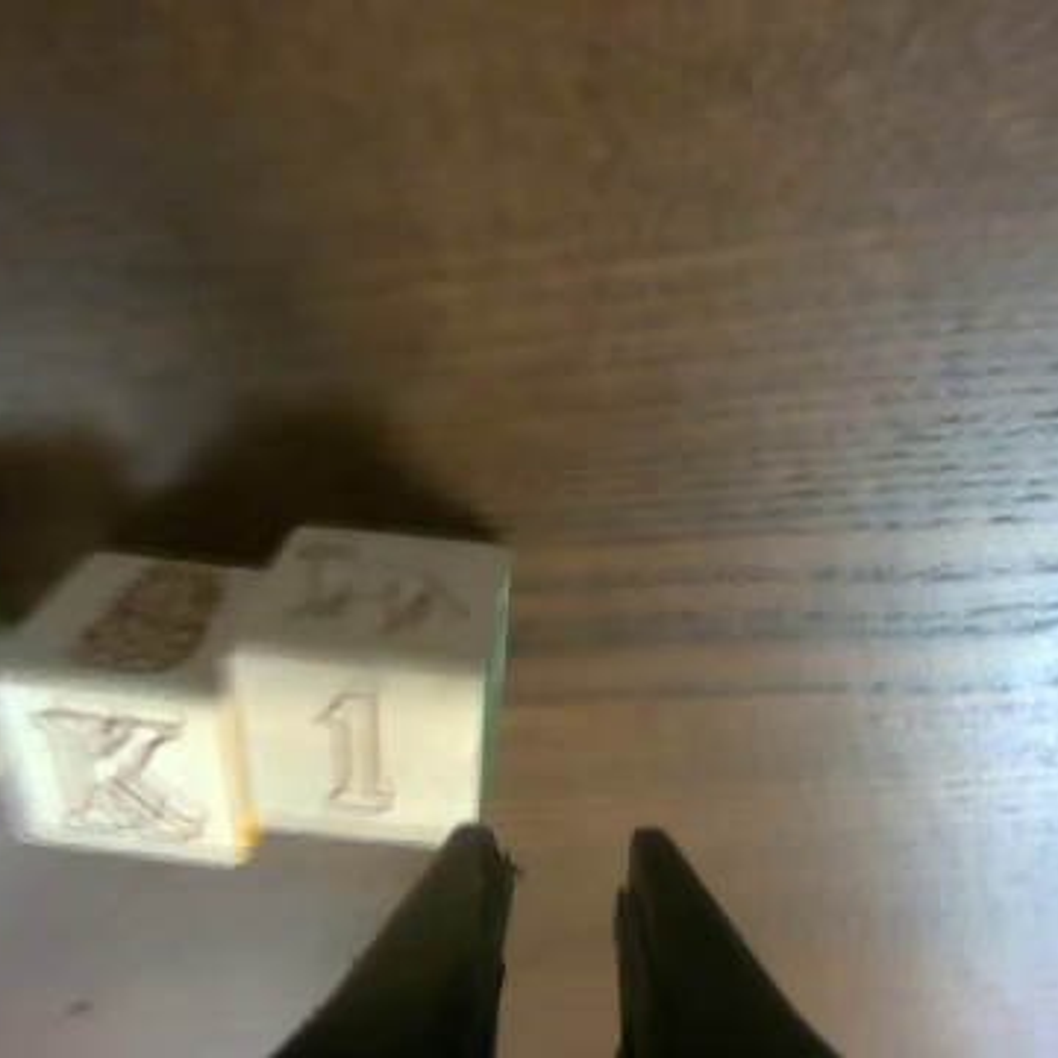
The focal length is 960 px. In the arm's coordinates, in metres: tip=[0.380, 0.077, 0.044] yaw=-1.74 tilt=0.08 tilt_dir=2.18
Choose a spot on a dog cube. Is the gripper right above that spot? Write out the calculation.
Dog cube: at (371, 618)
Spot straight below the gripper: (576, 598)
Error right in the image ≈ -0.025 m
Error up in the image ≈ 0.009 m (as if seen from straight overhead; perspective puts the point's pixel below the landing spot)
Image right, in the arm's axes = (cos(yaw), sin(yaw)) = (cos(-1.74), sin(-1.74)) = (-0.168, -0.986)
Image up, in the arm's axes = (-sin(yaw), cos(yaw)) = (0.986, -0.168)
Move = error right · image right + error up · image up = -0.025 · (-0.168, -0.986) + 0.009 · (0.986, -0.168) = (0.013, 0.023) m
New position = tip + move = (0.380, 0.077) + (0.013, 0.023) = (0.393, 0.100) m
Distance to move = √(0.013² + 0.023²) = 0.026 m
Lined up (within 0.02 m)? 0.026 ≥ 0.02, so no
